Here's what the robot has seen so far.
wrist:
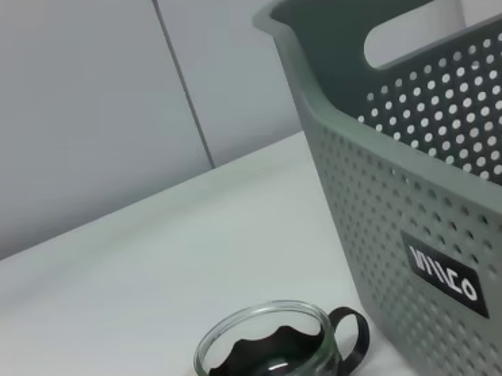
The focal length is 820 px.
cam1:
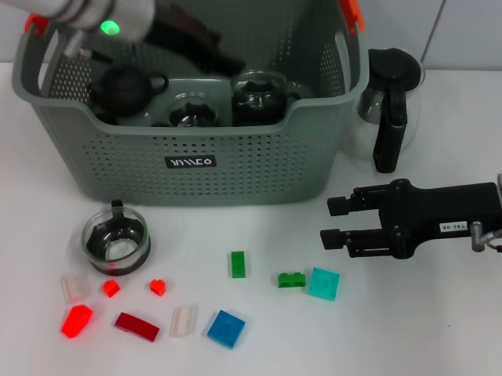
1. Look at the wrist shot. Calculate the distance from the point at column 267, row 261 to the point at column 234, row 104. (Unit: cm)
~24cm
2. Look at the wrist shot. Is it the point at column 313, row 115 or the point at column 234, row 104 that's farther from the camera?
the point at column 234, row 104
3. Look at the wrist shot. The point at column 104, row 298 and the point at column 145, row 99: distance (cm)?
~22cm
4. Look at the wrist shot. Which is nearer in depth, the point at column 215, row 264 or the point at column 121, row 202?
the point at column 215, row 264
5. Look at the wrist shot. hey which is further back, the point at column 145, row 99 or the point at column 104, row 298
the point at column 145, row 99
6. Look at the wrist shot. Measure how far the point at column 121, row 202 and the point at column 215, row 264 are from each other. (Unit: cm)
~21cm
